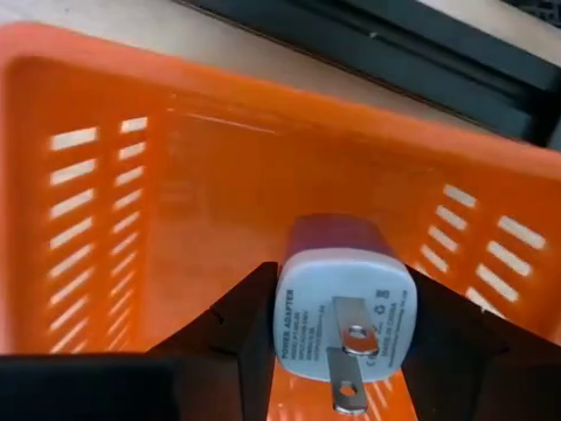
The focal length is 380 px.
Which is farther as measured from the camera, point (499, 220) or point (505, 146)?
point (499, 220)

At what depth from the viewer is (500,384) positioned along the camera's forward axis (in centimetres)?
5.3

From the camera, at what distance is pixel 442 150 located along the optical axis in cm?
6.2

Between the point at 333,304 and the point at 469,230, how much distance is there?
0.164 ft

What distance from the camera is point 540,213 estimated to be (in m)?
0.081

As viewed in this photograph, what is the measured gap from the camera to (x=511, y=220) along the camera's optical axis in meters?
0.088

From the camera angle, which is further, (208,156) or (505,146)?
(208,156)

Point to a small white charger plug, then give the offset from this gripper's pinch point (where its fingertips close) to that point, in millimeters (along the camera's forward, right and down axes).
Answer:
(345, 315), offset (-37, -2, 1)

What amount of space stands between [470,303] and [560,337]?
23 millimetres

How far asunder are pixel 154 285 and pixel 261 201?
47 millimetres

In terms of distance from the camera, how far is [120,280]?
112mm

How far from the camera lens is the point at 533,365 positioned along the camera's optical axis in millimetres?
48

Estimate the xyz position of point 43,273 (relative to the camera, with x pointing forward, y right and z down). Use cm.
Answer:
(7.8, -4.8, 1.3)

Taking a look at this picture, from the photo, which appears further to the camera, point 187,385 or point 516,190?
point 516,190

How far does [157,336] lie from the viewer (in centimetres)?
13.6

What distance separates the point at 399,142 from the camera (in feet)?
0.204

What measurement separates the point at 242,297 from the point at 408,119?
0.158ft

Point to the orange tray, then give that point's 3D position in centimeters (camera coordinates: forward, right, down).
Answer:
(212,186), at (11.6, -2.1, -0.7)

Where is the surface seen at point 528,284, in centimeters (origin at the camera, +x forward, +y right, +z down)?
(8.4, 5.7, 1.7)
